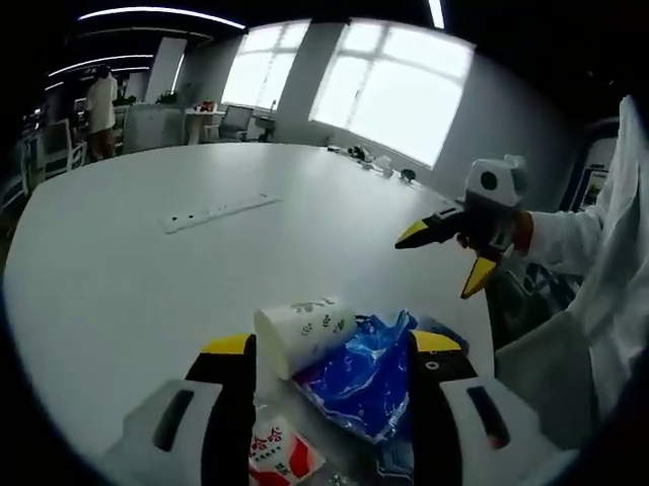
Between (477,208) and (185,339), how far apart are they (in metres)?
0.380

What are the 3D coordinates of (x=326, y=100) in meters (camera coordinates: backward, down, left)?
(-2.384, -1.845, 0.069)

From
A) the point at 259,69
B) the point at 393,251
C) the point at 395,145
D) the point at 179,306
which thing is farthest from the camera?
the point at 259,69

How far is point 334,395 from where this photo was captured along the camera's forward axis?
0.130 m

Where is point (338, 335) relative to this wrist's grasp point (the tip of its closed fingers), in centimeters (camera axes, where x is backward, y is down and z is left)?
(-5.1, 3.3, -0.9)

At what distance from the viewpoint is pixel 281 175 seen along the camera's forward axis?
661 mm

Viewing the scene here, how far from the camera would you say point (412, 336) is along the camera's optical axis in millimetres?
98

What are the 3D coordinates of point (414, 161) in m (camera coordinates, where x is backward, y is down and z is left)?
(-2.121, -0.875, -0.914)

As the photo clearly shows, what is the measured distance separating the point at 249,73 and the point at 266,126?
159.6 cm

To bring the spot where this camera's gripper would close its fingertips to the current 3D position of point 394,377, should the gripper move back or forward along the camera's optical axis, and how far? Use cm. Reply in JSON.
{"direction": "forward", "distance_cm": 3.5}

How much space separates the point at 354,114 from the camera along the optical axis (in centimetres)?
228.6

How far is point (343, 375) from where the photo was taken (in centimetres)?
15.4

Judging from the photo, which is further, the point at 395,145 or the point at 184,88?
the point at 184,88

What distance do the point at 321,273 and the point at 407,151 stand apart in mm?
2283

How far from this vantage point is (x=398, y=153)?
2182mm

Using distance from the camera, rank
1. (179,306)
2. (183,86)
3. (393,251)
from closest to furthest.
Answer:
1. (179,306)
2. (393,251)
3. (183,86)

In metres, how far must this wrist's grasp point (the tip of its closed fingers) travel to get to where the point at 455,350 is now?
0.077

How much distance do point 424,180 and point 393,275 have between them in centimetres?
210.0

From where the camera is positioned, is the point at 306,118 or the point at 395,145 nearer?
the point at 395,145

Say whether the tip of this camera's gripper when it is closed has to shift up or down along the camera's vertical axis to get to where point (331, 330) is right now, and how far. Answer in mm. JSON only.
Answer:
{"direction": "down", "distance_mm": 26}

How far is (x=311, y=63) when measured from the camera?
7.327 feet

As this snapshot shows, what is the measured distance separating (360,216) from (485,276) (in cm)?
43.0

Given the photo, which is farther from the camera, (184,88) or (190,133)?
(184,88)

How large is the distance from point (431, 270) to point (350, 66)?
281.5cm

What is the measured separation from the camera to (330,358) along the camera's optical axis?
0.176 meters

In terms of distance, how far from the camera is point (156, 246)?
24.2cm

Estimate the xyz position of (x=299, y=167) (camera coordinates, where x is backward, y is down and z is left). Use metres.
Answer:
(-0.813, -0.292, 0.126)
